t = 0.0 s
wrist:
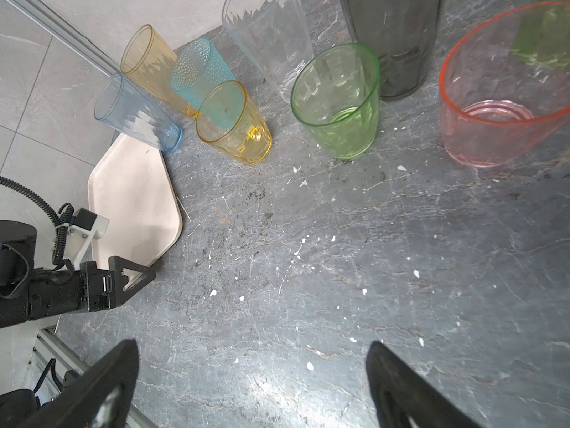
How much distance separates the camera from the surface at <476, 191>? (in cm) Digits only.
25.1
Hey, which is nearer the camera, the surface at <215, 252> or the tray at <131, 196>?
surface at <215, 252>
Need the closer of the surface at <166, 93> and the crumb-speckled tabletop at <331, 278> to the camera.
crumb-speckled tabletop at <331, 278>
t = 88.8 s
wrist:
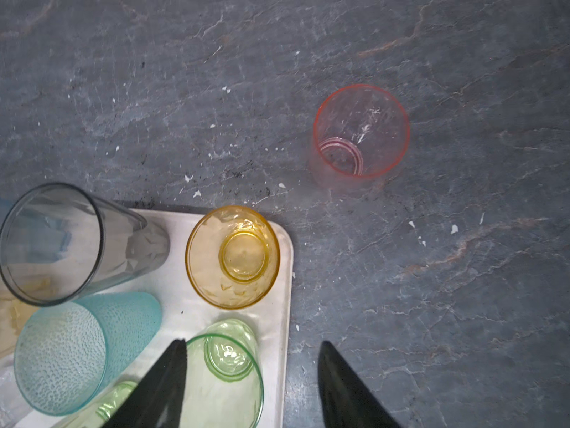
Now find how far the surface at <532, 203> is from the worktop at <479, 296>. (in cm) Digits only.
12.0
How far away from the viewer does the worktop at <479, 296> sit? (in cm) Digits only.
30.4
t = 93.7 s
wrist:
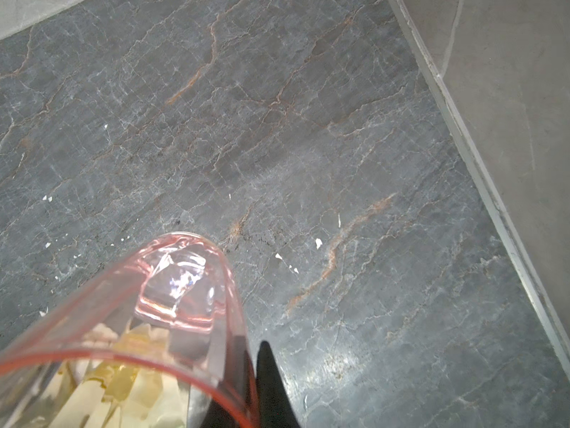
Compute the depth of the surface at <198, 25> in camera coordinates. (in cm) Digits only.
28.7
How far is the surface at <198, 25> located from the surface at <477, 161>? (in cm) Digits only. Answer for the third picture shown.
39.4
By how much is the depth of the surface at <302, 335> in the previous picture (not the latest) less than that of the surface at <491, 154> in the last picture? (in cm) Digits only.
5.6
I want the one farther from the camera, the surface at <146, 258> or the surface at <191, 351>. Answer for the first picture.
surface at <146, 258>
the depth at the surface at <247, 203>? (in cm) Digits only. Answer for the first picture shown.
35.8
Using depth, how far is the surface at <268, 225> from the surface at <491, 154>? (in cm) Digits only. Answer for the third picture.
29.5
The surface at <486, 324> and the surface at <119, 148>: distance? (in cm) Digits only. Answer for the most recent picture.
45.3
